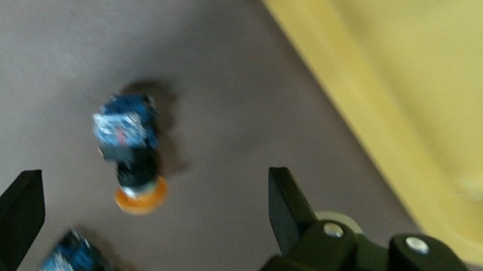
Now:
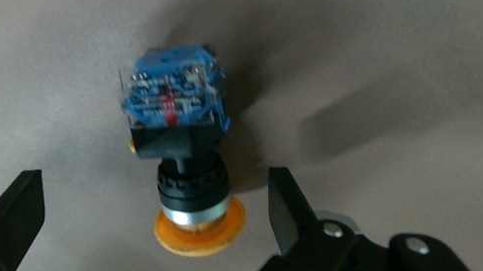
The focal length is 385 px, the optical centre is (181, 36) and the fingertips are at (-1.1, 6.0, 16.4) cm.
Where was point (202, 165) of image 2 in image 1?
[140, 165]
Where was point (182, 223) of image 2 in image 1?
[131, 195]
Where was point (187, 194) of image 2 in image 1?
[132, 181]
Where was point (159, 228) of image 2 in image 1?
[118, 198]
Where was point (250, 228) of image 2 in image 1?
[171, 197]
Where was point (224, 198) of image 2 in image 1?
[153, 182]
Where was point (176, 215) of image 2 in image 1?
[127, 191]
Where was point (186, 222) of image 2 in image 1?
[133, 195]
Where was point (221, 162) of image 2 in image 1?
[152, 161]
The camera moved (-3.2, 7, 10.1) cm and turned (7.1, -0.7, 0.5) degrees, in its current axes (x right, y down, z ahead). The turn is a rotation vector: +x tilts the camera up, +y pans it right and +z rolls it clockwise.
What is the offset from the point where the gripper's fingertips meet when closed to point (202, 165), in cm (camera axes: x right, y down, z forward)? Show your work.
Same point in image 1: (140, 165)
Lens distortion: small
With the camera's turn undone = (140, 165) rotated by (-7.1, 0.7, -0.5) degrees = (144, 221)
Parallax in x = 144 - 202 = -58 px
Pixels from centre = 144 - 181 = -37 px
Depth = (focal length × move right - pixels from centre × move ahead) / parallax = (385 × (-3.2) - (-37) × 10.1) / (-58) = (-1232 - (-373.7)) / (-58) = -858.3 / (-58) = 14.8 cm
Right of the camera = (x - centre x) × depth / focal length = (202 - 181) × 14.8 / 385 = 0.8 cm
Down from the camera = (y - centre y) × depth / focal length = (165 - 36) × 14.8 / 385 = 5.0 cm
From the fingertips = (right, down, depth) - fingertips = (0.8, 5.0, 14.8) - (-1.1, 6.0, 16.4) = (1.9, -1.0, -1.6) cm
Is that point where the fingertips would close? maybe
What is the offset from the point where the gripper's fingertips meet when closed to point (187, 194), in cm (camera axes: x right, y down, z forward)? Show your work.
Same point in image 1: (132, 181)
Lens distortion: small
With the camera's turn undone = (132, 181) rotated by (-7.1, 0.7, -0.5) degrees = (136, 239)
Parallax in x = 136 - 187 = -51 px
Pixels from centre = 136 - 181 = -45 px
Depth = (focal length × move right - pixels from centre × move ahead) / parallax = (385 × (-3.2) - (-45) × 10.1) / (-51) = (-1232 - (-454.5)) / (-51) = -777.5 / (-51) = 15.2 cm
Right of the camera = (x - centre x) × depth / focal length = (187 - 181) × 15.2 / 385 = 0.2 cm
Down from the camera = (y - centre y) × depth / focal length = (194 - 36) × 15.2 / 385 = 6.2 cm
From the fingertips = (right, down, depth) - fingertips = (0.2, 6.2, 15.2) - (-1.1, 6.0, 16.4) = (1.3, 0.2, -1.2) cm
Is that point where the fingertips would close? yes
